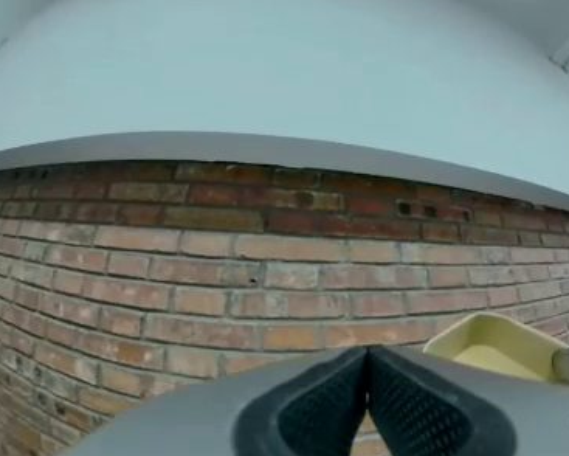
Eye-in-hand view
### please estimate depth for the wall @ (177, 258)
approx. 49.6 centimetres

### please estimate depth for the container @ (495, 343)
approx. 14.8 centimetres

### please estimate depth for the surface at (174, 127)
approx. 43.2 centimetres

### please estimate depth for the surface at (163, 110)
approx. 45.0 centimetres

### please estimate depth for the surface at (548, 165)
approx. 39.3 centimetres

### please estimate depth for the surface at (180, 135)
approx. 44.3 centimetres

